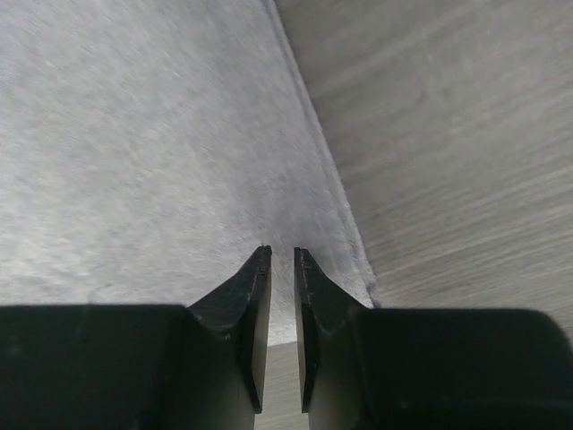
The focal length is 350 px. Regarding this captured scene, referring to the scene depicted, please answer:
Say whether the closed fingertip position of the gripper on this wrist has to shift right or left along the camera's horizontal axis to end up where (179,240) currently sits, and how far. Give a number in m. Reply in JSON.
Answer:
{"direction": "left", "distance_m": 0.052}

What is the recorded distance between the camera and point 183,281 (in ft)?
0.625

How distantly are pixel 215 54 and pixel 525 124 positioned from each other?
12.1 centimetres

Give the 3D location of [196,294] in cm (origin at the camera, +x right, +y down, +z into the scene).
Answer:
(-5.0, 4.4, 19.3)

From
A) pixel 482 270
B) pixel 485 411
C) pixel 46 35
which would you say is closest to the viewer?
pixel 485 411

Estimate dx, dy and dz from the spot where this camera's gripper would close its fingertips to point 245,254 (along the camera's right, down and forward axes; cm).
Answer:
(-1.8, 0.2, 2.8)

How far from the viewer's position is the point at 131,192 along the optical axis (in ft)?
0.554

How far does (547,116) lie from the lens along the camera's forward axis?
12.9 centimetres

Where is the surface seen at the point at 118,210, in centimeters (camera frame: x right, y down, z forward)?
(-8.5, -0.2, 17.5)

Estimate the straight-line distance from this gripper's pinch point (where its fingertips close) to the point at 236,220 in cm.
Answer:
3.3

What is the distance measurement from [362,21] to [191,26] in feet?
0.208

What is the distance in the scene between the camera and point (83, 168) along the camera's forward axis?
6.55 inches

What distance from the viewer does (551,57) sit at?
0.120 m

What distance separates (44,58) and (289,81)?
0.103 meters

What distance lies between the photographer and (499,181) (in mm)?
142

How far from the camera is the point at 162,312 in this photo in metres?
0.040

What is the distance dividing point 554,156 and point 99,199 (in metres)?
0.202

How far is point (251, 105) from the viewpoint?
14.2 centimetres

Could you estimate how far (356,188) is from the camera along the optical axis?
0.152m

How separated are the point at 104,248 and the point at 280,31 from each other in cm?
14.2

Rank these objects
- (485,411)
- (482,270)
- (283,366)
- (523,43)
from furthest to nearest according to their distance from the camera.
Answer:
(283,366) → (482,270) → (523,43) → (485,411)

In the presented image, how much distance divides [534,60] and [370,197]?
0.076 m

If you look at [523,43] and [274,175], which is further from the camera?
[274,175]

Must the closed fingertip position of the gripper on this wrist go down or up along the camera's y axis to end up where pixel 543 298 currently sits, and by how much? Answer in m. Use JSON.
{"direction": "down", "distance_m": 0.022}

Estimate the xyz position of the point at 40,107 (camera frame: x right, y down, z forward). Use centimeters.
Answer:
(-11.0, -4.8, 15.5)

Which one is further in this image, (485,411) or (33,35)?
(33,35)

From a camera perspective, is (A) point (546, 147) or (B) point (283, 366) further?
(B) point (283, 366)
